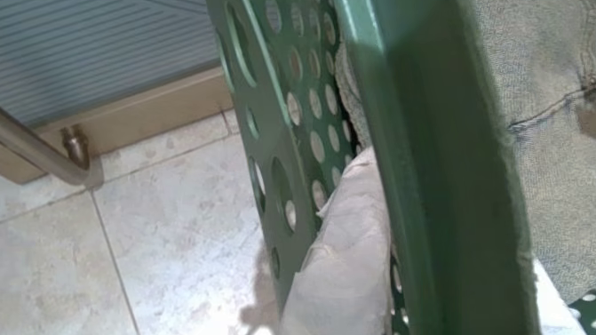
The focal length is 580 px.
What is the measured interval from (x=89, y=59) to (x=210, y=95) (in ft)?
0.619

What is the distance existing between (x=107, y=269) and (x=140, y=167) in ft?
0.485

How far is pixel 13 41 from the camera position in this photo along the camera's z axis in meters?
0.561

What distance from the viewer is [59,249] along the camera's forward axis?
2.658 feet

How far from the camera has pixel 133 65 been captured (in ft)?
2.194

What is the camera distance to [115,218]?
0.819m

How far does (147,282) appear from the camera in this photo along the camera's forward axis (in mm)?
790

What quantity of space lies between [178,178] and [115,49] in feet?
0.816

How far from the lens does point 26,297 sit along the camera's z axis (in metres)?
0.793

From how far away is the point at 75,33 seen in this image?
22.84 inches

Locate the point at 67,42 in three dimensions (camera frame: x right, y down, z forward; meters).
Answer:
(-0.216, -0.118, 0.586)

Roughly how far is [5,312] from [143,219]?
0.211 metres

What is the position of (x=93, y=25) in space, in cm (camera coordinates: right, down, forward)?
(-19.0, -13.3, 58.0)

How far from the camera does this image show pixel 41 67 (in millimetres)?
608

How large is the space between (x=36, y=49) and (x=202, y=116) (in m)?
0.287

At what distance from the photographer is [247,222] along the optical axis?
80.8 cm

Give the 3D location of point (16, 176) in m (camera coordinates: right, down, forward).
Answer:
(-0.368, 0.014, 0.805)

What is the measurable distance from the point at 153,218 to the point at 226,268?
4.91 inches
